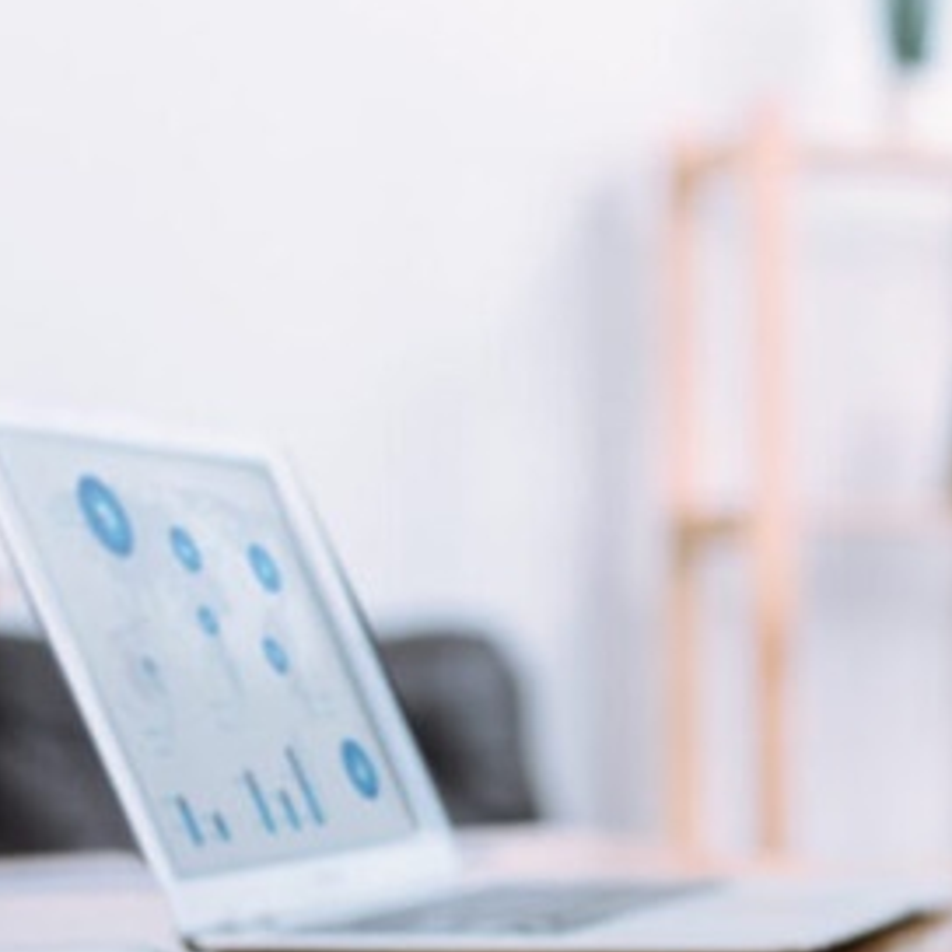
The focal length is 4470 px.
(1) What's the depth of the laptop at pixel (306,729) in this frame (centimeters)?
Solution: About 161.2 cm
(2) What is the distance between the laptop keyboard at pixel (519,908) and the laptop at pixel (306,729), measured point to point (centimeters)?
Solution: About 13.4 cm
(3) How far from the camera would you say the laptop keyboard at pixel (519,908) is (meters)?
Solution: About 1.526 m
